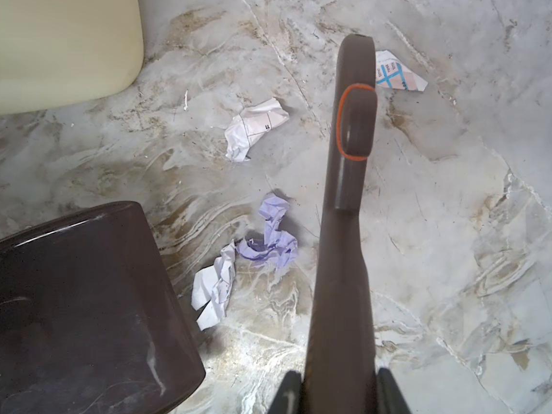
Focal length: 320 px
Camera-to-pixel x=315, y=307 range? Roughly 102 mm.
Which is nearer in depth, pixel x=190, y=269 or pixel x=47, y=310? Pixel x=47, y=310.
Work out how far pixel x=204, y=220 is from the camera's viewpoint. Roughly 341 mm.
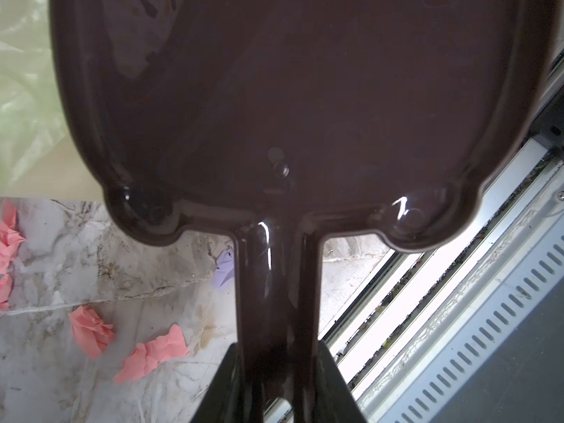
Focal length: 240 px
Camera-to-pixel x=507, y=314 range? Roughly 254 mm.
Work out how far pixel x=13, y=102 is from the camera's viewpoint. Roughly 89 mm.
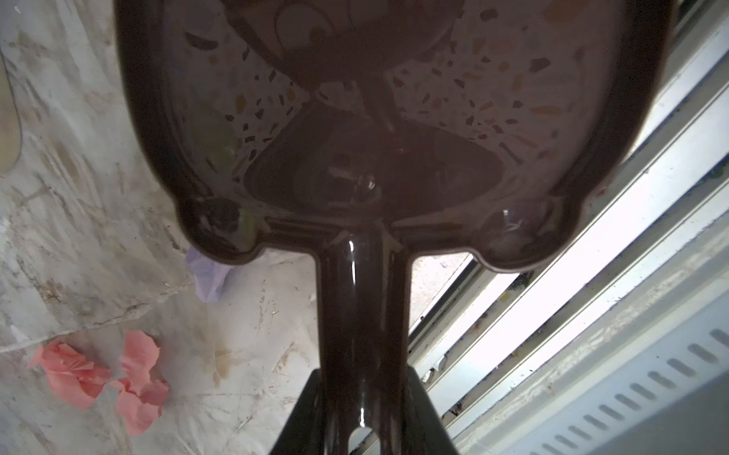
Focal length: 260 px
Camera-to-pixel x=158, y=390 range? Roughly 216 mm.
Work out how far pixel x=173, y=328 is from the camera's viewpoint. Roughly 196 mm.
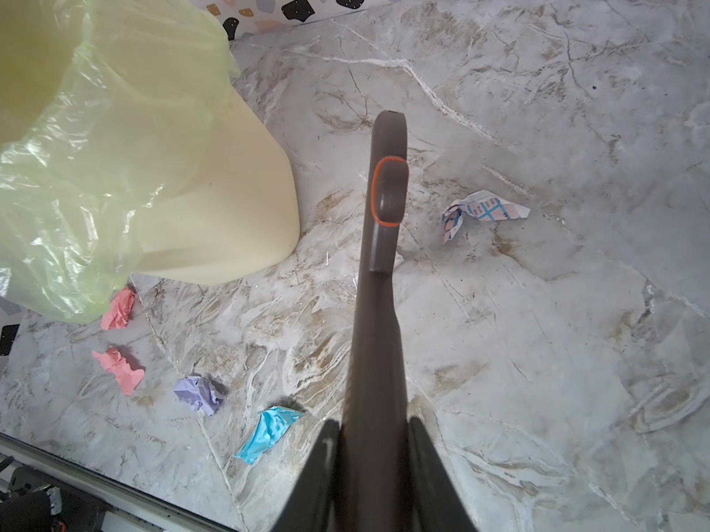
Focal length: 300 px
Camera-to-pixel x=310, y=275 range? Roughly 399 mm.
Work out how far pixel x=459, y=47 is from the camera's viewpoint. Roughly 403 mm.
